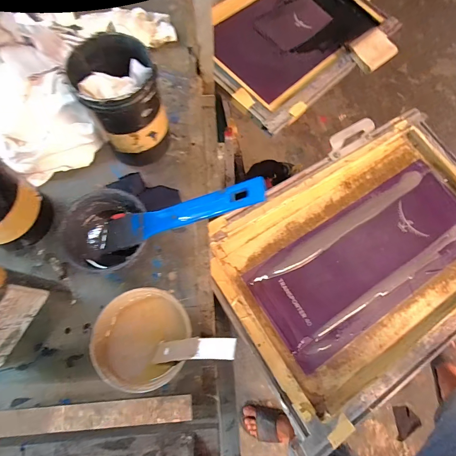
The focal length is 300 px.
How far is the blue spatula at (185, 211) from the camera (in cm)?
37.5
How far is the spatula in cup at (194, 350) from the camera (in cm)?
35.3
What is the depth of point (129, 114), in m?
0.394
